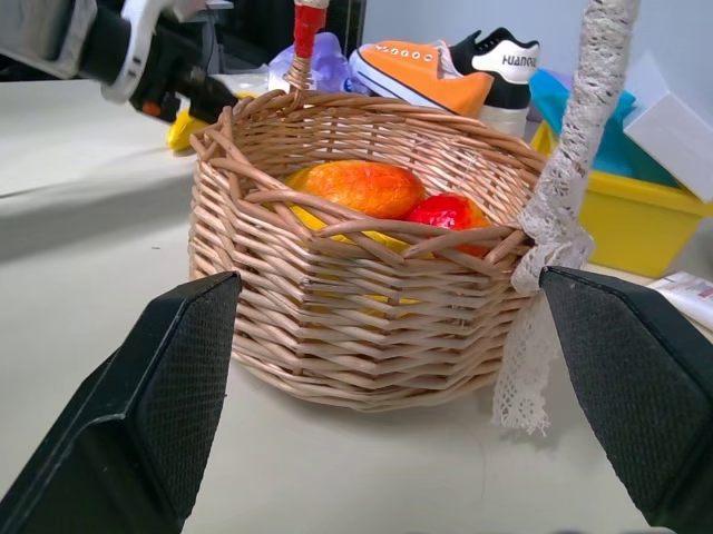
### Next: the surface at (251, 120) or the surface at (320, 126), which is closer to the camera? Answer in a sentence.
Of the surface at (320, 126) and the surface at (251, 120), the one nearer the lens is the surface at (251, 120).

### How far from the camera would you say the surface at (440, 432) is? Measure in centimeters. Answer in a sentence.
The scene depth at the surface at (440, 432) is 21 cm.

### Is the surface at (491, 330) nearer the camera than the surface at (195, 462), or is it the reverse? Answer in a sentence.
Between the surface at (195, 462) and the surface at (491, 330), the nearer to the camera turns out to be the surface at (195, 462).

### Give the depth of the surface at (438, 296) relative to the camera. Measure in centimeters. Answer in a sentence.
The picture puts the surface at (438, 296) at a depth of 17 cm.

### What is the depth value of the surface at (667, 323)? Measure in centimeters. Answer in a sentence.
Relative to the camera, the surface at (667, 323) sits at a depth of 7 cm.

